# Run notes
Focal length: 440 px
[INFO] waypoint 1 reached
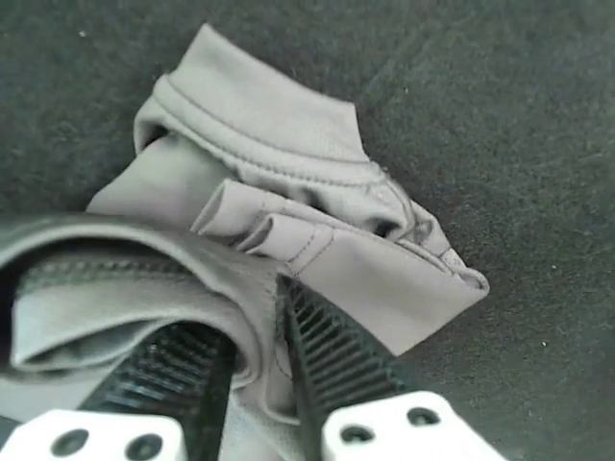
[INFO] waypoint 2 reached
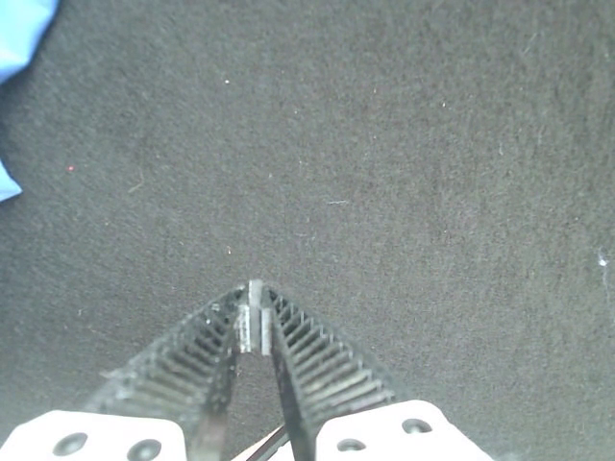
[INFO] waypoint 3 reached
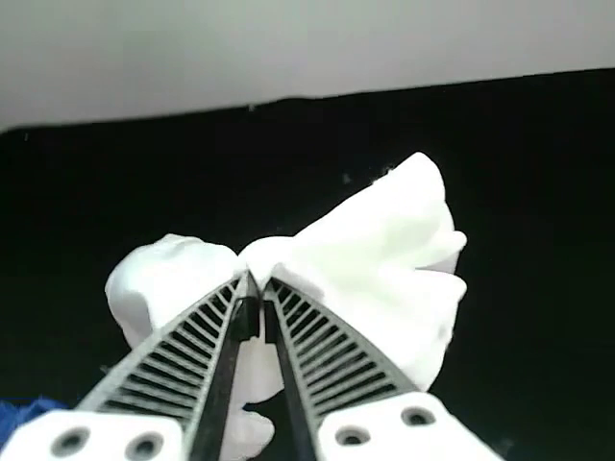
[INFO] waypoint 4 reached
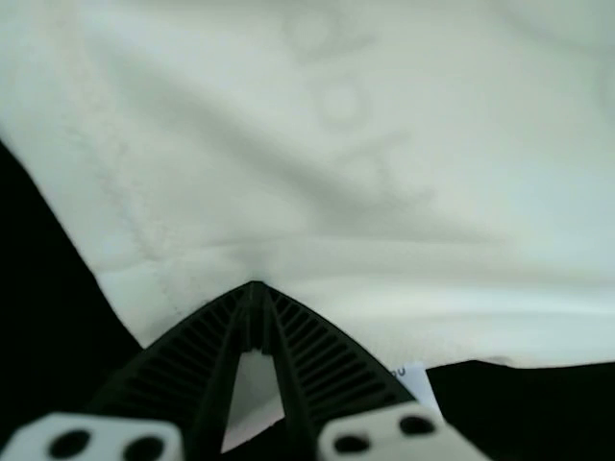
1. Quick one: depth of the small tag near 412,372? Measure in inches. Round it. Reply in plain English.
The small tag near 412,372 has a depth from the camera of 6 inches.
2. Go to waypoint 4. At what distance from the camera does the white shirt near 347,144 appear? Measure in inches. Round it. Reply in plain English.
The white shirt near 347,144 sits 6 inches from the camera.
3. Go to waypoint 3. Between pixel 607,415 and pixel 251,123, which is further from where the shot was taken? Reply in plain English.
Of pixel 251,123 and pixel 607,415, the more remote from the camera is pixel 251,123.
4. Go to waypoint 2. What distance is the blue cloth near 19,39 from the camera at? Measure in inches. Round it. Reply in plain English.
Along the camera's viewing axis, the blue cloth near 19,39 is 7 inches out.
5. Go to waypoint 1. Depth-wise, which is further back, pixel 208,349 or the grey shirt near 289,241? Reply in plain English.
Measured from the camera, the farther of pixel 208,349 and the grey shirt near 289,241 is the grey shirt near 289,241.
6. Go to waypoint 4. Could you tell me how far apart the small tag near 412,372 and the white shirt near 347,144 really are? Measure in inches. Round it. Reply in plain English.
The distance of the small tag near 412,372 from the white shirt near 347,144 is about 3 inches.
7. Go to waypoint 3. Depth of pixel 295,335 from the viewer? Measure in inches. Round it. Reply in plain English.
Pixel 295,335 lies at roughly 4 inches from the camera.
